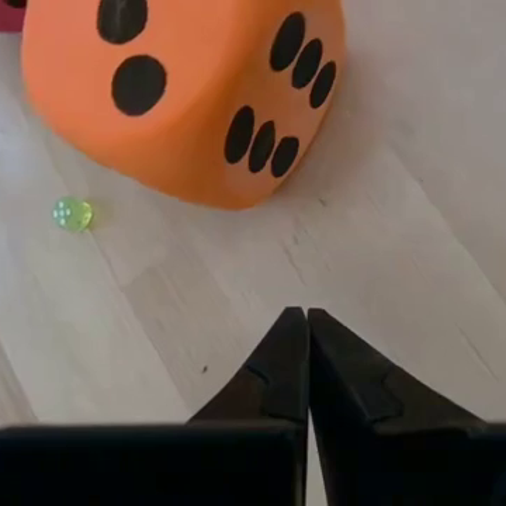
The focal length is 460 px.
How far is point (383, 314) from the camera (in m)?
0.18
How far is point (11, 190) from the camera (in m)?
0.25
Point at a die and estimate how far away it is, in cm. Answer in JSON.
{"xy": [182, 86], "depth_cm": 11.2}
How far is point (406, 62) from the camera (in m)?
0.17
